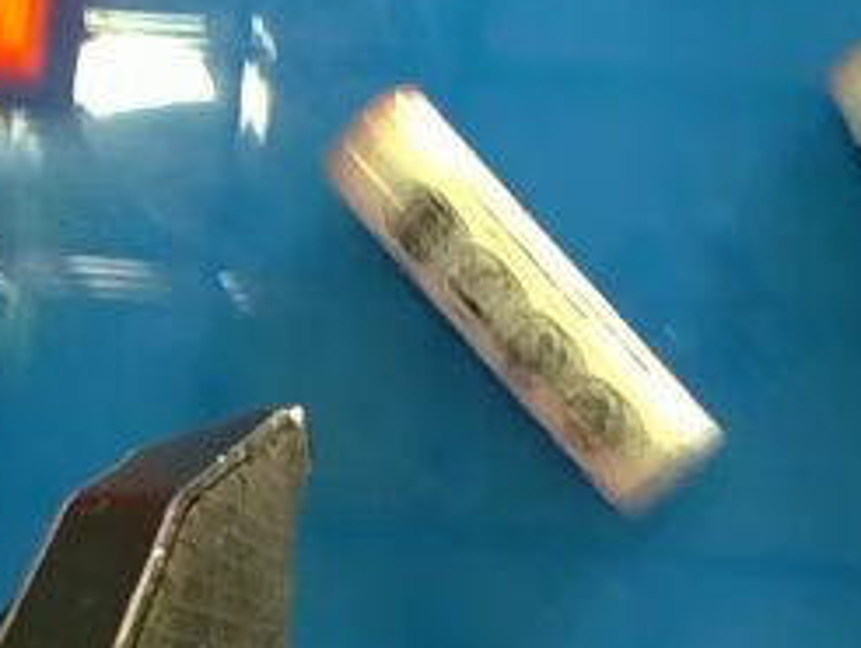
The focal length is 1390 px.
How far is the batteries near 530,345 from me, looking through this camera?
Maybe 14 cm.
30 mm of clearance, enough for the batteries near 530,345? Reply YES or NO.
YES.
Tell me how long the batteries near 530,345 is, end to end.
Roughly 5 cm.
